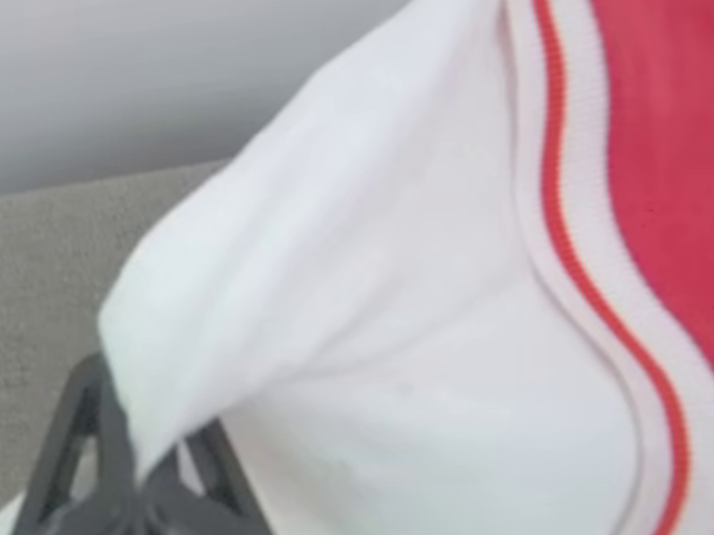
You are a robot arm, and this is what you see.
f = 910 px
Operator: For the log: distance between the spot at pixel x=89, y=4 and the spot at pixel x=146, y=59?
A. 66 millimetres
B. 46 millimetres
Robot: B. 46 millimetres
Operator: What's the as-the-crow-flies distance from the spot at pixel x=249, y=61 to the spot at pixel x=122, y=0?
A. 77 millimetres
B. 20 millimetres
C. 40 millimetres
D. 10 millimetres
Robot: A. 77 millimetres
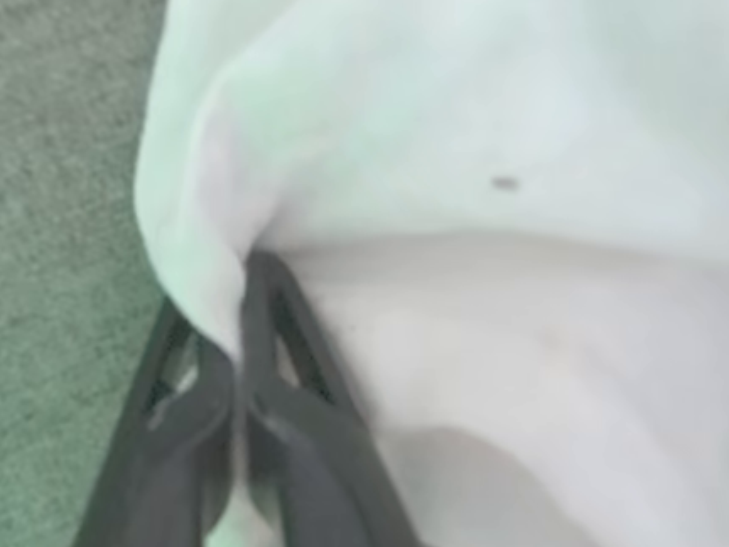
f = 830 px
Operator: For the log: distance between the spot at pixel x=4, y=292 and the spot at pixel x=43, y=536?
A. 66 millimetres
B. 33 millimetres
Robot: B. 33 millimetres
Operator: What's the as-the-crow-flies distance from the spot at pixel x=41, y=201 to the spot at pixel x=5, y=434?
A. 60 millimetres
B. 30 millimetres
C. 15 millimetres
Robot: B. 30 millimetres
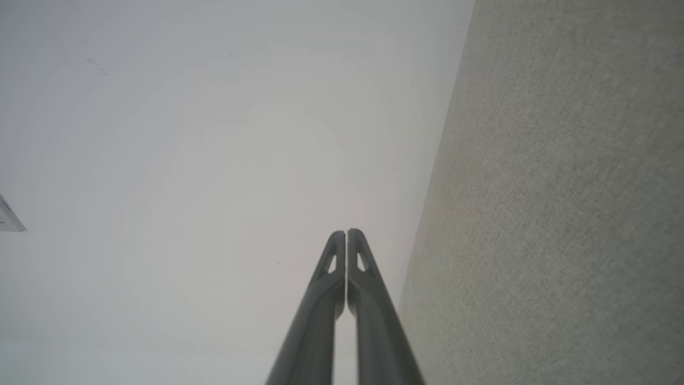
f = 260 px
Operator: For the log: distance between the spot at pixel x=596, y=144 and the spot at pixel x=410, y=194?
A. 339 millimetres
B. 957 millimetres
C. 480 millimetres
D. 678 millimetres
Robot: C. 480 millimetres
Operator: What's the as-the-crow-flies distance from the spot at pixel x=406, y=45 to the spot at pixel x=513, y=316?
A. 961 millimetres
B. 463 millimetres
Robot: B. 463 millimetres
